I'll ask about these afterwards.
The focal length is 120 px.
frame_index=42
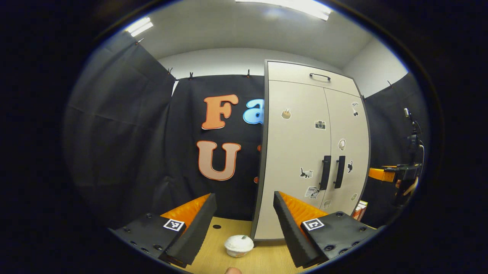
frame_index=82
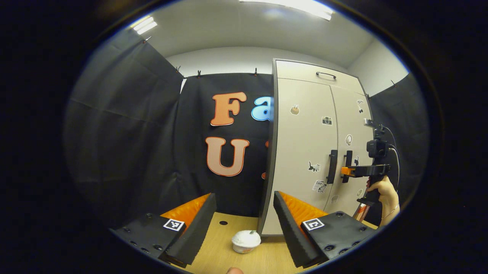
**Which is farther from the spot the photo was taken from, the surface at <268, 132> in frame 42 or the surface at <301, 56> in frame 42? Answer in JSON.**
{"result": "surface at <301, 56> in frame 42"}

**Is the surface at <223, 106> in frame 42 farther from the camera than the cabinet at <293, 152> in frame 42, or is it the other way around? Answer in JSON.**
{"result": "surface at <223, 106> in frame 42"}

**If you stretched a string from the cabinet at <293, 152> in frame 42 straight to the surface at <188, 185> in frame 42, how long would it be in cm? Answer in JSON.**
{"result_cm": 88.2}

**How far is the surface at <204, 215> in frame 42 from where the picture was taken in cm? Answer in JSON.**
{"result_cm": 9.4}

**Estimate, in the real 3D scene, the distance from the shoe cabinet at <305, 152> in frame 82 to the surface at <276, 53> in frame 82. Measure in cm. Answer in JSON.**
{"result_cm": 175.4}

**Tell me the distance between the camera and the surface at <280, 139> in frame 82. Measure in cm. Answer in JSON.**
{"result_cm": 43.4}

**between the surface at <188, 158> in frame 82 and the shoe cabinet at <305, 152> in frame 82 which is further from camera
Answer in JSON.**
{"result": "surface at <188, 158> in frame 82"}

